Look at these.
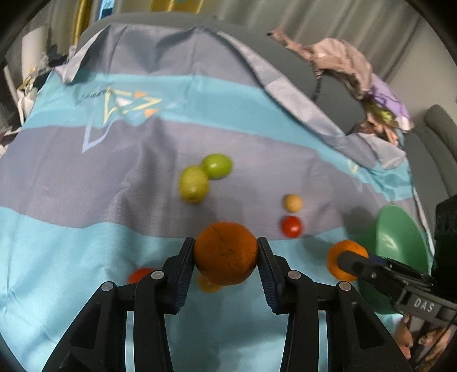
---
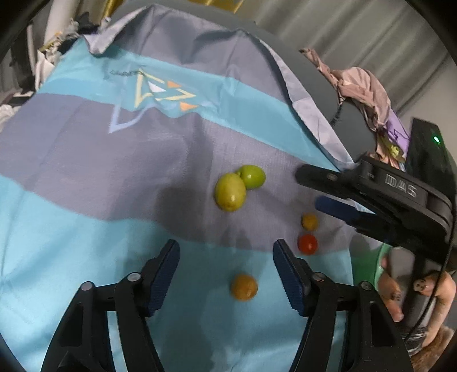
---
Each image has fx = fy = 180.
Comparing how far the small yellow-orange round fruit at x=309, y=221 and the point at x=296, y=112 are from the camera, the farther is the point at x=296, y=112.
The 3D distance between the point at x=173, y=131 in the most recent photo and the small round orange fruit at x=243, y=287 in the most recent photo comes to 18 cm.
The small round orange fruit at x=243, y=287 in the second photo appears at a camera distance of 15 cm.
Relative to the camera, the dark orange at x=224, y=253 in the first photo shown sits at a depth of 10 cm.
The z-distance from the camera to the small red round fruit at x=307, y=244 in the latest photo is 22 cm.
